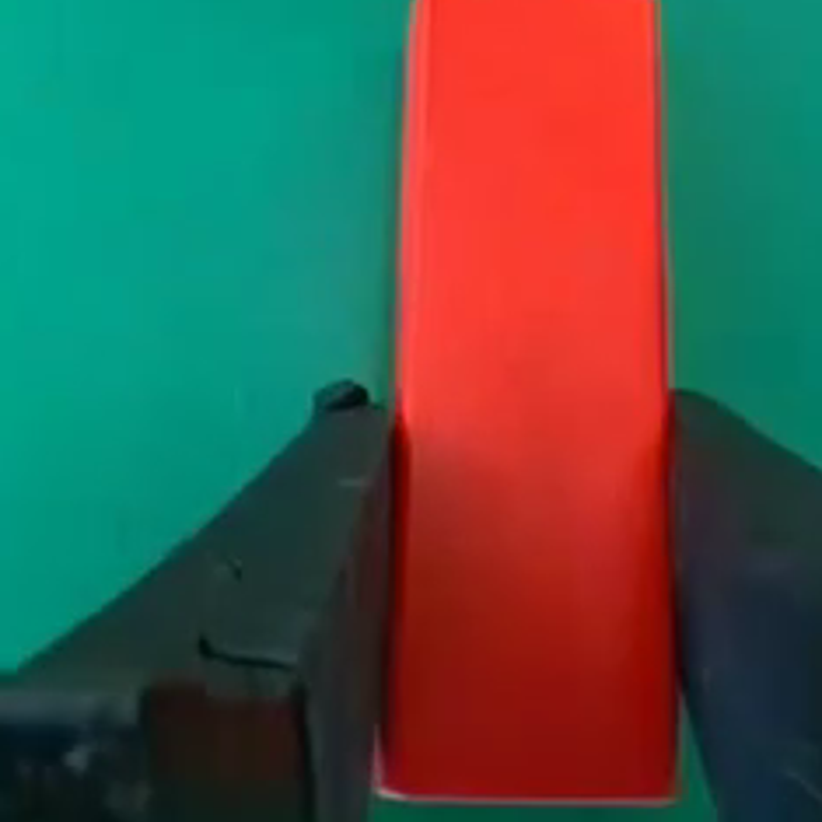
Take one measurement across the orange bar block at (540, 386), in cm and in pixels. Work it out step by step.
Physical span ≈ 2.2 cm
Opposite edges: (397, 386), (666, 386)
Span in pixels = 666 - 397 = 269 px
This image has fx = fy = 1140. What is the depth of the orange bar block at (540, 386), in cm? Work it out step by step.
Distance from the camera = focal length * physical span / span in pixels = 1140 * 2.2 / 269 = 9.3 cm
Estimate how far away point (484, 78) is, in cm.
10.3
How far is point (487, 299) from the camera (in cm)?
9.6
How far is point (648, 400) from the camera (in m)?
0.09
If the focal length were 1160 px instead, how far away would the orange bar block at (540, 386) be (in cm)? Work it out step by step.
Distance from the camera = focal length * physical span / span in pixels = 1160 * 2.2 / 269 = 9.5 cm
